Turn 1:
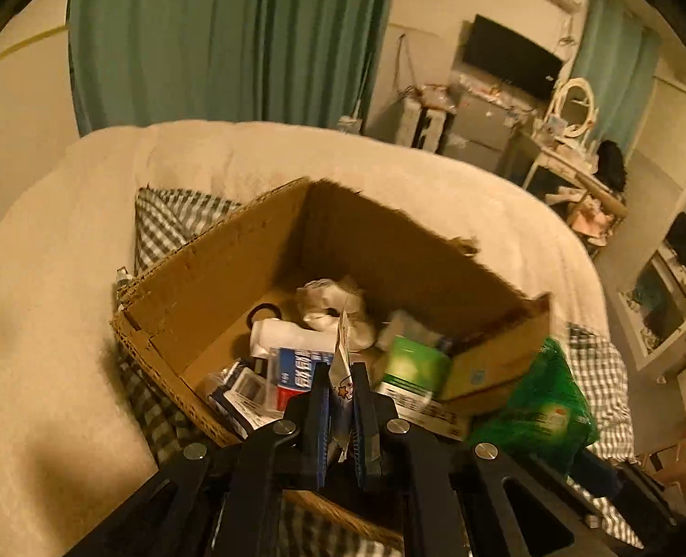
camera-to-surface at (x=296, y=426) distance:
3.0 in
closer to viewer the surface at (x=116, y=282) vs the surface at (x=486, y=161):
The surface at (x=116, y=282)
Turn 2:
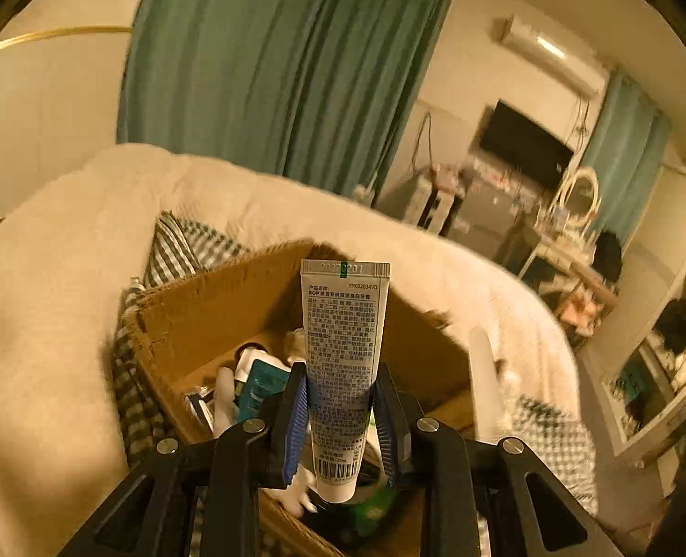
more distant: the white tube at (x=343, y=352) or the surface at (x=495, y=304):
The surface at (x=495, y=304)
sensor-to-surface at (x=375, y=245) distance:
21.0 in
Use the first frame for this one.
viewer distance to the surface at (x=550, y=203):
55.0 in
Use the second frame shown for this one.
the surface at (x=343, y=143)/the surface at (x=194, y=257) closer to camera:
The surface at (x=194, y=257)
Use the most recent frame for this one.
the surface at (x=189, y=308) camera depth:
9.0 in
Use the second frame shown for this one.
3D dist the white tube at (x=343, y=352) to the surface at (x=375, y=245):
17.5 in
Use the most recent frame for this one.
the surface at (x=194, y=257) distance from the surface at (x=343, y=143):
79.6 in
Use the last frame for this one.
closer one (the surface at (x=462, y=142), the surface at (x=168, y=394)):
The surface at (x=168, y=394)
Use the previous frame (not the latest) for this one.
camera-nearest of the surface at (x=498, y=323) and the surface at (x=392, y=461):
The surface at (x=392, y=461)
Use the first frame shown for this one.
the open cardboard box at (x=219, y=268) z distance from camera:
9.0 in
